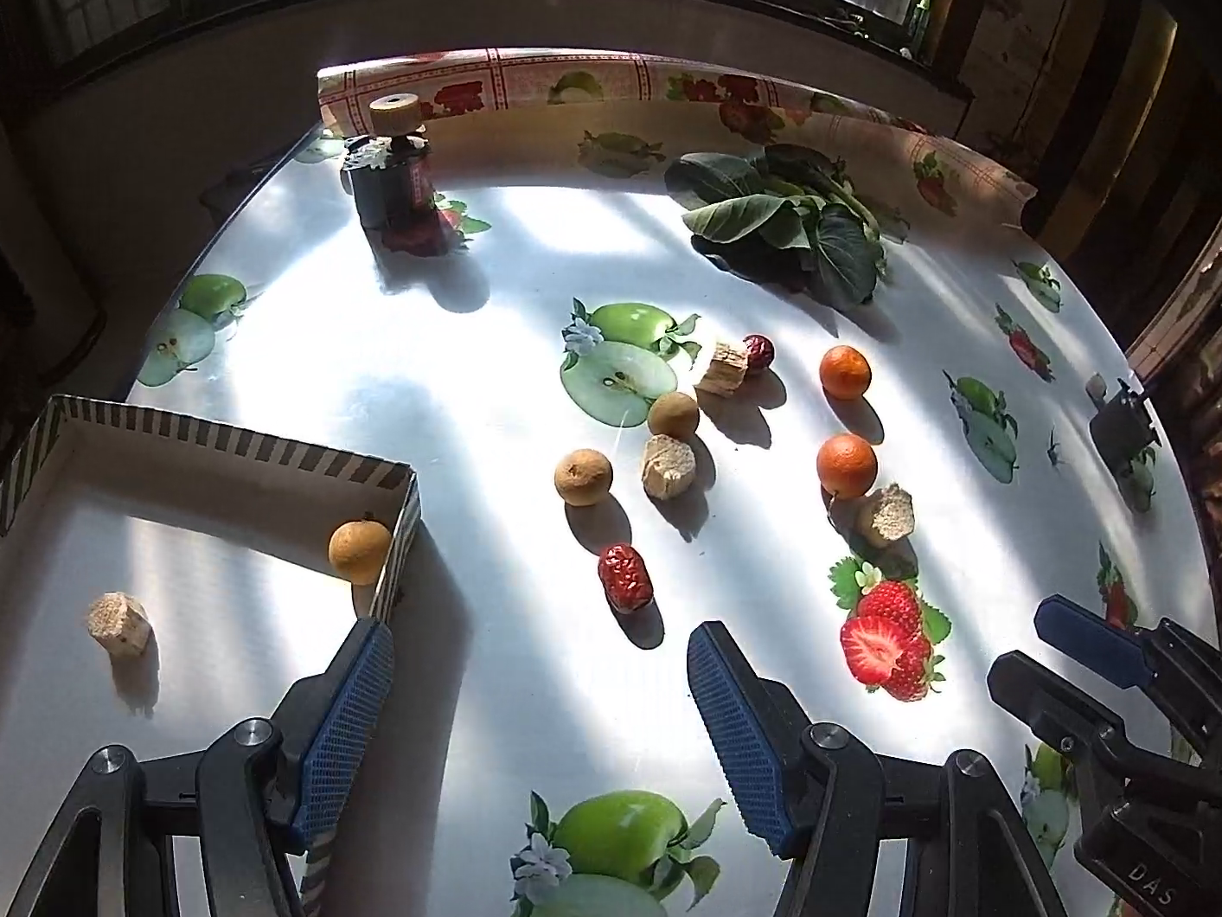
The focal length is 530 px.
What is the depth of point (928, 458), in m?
0.25
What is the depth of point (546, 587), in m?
0.22
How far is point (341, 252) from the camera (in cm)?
31.7
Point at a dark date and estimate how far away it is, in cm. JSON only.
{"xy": [759, 352], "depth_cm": 25.8}
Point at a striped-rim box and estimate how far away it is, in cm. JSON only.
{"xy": [226, 439], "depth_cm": 20.4}
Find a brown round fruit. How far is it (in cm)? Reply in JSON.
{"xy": [360, 551], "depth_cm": 19.4}
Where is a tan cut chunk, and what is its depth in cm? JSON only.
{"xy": [119, 622], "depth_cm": 16.7}
